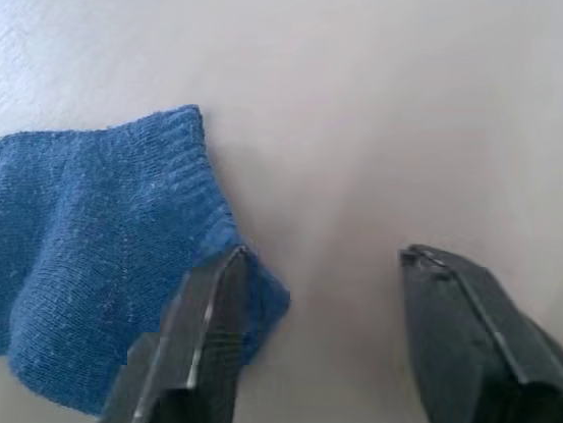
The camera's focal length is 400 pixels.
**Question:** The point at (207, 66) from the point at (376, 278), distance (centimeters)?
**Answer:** ~9.8 centimeters

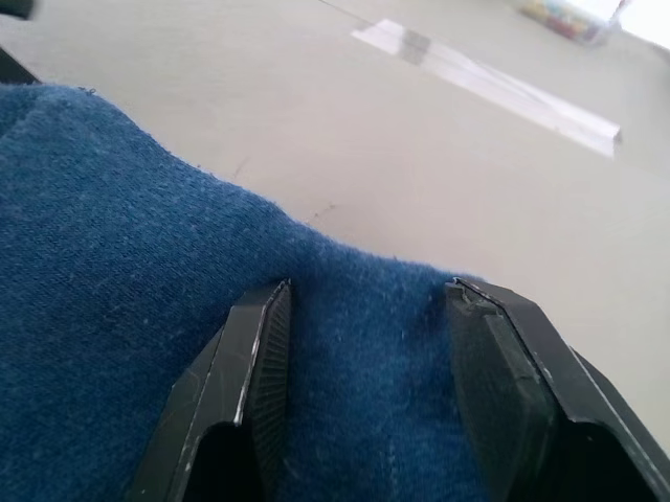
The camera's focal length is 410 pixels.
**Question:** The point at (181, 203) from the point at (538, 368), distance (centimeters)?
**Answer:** ~7.8 centimeters

